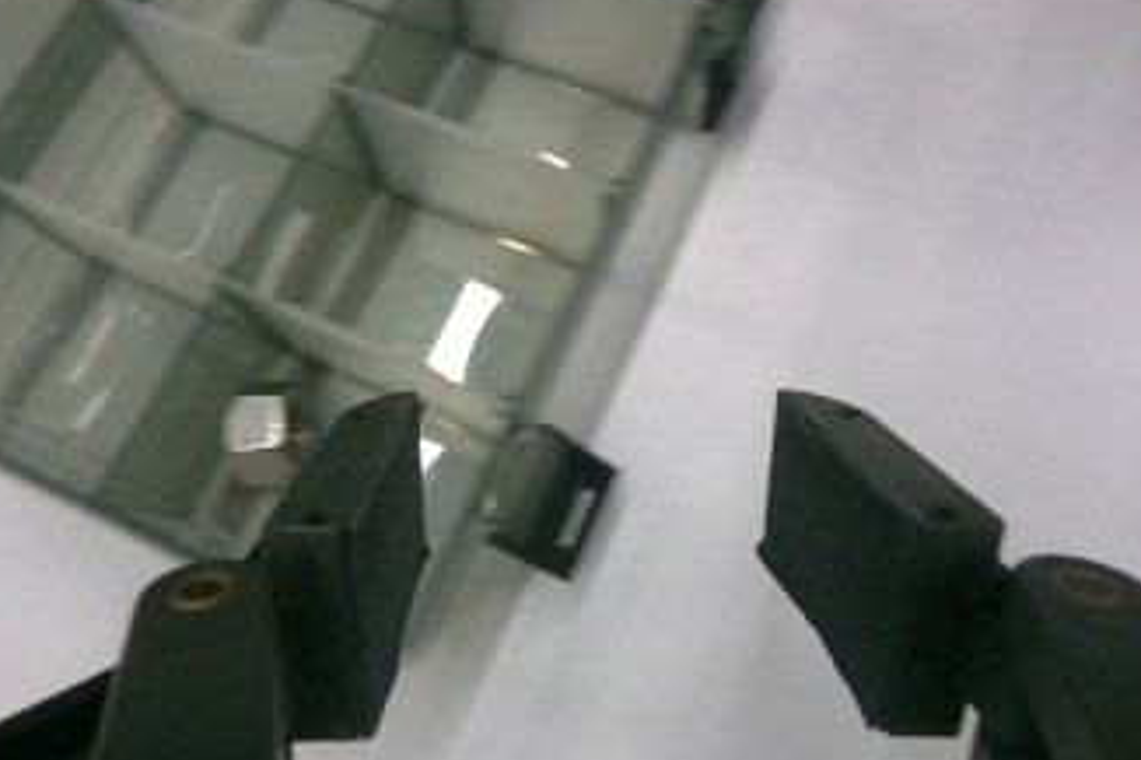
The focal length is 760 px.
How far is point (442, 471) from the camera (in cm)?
17.8
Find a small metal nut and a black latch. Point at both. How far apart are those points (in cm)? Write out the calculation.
Small metal nut: at (253, 418), depth ~ 16.1 cm
Black latch: at (551, 516), depth ~ 15.5 cm
Difference across the image ~ 6.6 cm
Depth difference = 16.1 - 15.5 = 0.6 cm
Straight-line distance = sqrt(difference across the image**2 + depth difference**2) = sqrt(6.6**2 + 0.6**2) = 6.6 cm
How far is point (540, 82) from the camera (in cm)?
20.4
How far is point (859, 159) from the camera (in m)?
0.20
